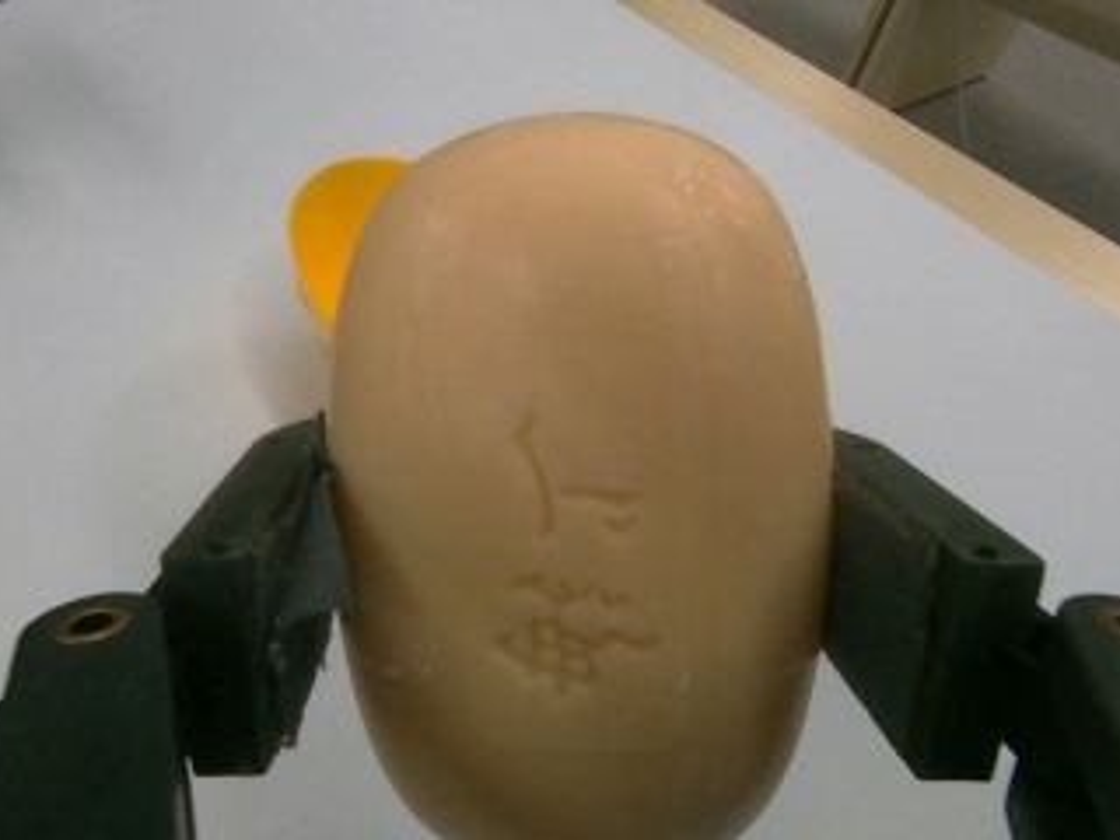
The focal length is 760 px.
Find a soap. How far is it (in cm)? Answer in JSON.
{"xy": [579, 414], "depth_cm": 7.5}
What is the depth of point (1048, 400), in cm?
31.2
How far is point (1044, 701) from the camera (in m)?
0.065
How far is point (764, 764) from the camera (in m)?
0.084
